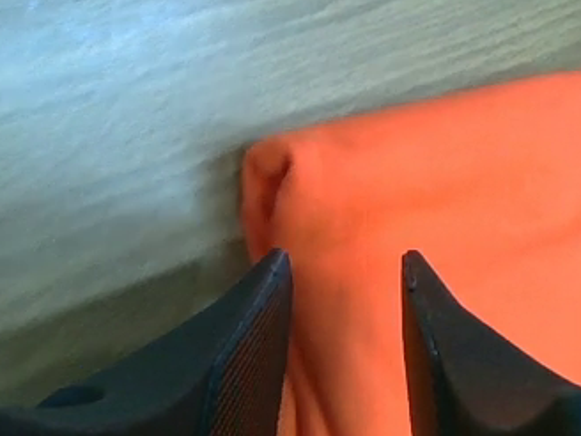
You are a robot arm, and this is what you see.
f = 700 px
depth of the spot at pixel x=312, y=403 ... 163mm.
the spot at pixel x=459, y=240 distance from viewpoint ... 190mm.
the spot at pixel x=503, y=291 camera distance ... 201mm.
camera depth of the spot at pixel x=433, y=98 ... 194mm.
